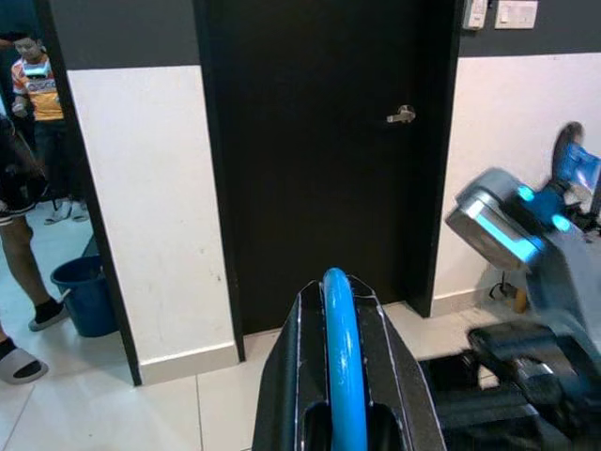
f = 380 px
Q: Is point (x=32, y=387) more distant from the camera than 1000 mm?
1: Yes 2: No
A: 1
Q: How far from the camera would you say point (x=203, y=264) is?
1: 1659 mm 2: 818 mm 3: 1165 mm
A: 3
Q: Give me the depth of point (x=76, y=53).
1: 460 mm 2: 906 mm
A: 2
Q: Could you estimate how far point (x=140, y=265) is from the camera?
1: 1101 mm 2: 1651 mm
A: 1
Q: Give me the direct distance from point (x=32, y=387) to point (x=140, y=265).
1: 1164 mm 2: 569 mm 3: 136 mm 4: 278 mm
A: 2
